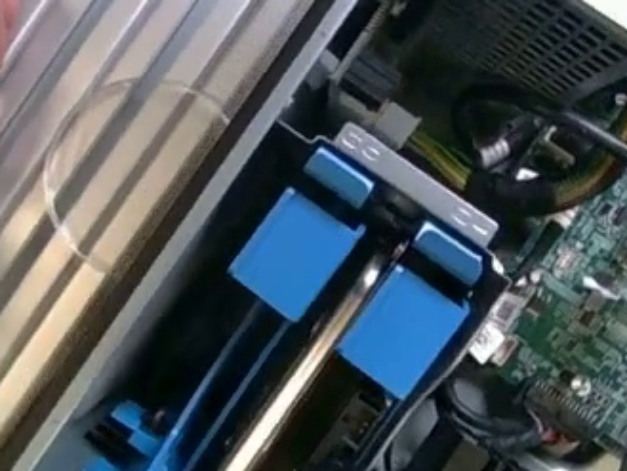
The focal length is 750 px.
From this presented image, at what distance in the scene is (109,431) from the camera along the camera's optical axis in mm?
232

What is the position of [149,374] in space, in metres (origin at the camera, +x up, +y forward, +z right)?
(-0.046, 0.245, -0.054)

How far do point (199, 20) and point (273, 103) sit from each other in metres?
0.19

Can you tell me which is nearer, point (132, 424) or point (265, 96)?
point (265, 96)

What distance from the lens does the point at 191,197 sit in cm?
16.9

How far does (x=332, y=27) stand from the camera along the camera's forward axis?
16.9 cm

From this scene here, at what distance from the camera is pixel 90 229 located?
345 mm

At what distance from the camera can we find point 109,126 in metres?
0.34

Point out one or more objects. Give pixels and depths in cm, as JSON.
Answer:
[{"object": "look-alike blue-framed drive", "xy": [290, 252], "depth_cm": 18.3}, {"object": "disk", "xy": [412, 321], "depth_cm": 18.3}]

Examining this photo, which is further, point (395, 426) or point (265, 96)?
point (395, 426)

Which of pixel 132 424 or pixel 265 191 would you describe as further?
pixel 132 424

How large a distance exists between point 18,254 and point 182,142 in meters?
0.09

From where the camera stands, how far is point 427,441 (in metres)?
0.27

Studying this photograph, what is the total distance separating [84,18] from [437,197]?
23.3 cm

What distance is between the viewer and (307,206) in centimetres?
18.3

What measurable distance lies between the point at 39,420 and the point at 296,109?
0.10m

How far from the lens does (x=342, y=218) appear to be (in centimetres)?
18.9

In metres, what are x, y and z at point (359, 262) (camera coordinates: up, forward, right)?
(-0.007, 0.194, 0.011)
